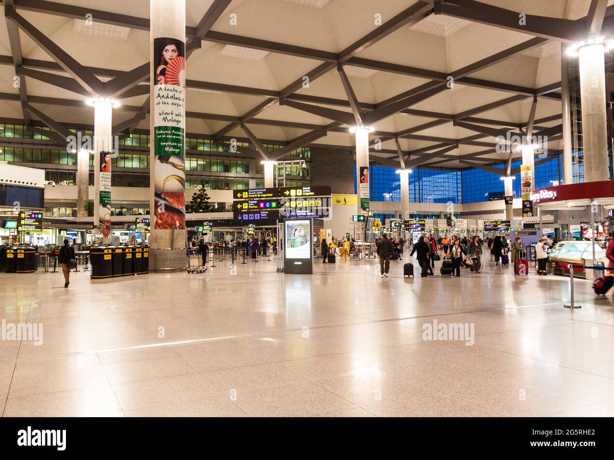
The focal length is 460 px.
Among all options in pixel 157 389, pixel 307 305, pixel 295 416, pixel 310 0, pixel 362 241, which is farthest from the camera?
pixel 362 241

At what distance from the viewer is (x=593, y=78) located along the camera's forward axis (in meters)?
23.4

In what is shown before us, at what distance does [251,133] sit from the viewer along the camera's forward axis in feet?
165

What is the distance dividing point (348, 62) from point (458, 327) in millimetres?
28381

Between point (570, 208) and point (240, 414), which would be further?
point (570, 208)

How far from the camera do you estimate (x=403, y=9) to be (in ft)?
86.3

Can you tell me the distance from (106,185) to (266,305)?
2153 cm

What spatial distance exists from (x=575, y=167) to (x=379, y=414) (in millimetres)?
31723

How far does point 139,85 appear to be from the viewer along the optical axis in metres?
36.0

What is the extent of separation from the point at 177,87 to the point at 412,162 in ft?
159

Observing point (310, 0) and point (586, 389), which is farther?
point (310, 0)

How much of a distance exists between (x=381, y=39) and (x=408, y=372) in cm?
2877

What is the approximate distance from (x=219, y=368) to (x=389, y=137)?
52668 millimetres

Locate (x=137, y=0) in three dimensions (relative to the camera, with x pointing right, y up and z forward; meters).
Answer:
(-9.21, 12.43, 24.85)

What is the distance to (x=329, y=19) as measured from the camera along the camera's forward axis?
97.3 feet

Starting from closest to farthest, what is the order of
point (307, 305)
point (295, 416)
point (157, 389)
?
point (295, 416) < point (157, 389) < point (307, 305)

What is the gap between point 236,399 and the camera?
13.5ft

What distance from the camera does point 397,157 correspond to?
222 ft

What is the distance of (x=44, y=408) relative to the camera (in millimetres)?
3893

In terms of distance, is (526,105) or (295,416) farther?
(526,105)

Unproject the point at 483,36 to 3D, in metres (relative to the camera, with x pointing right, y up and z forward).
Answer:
(11.90, 13.01, 30.89)

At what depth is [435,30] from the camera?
31999mm

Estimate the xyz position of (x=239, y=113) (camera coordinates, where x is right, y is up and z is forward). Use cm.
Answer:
(-707, 1210, 4774)
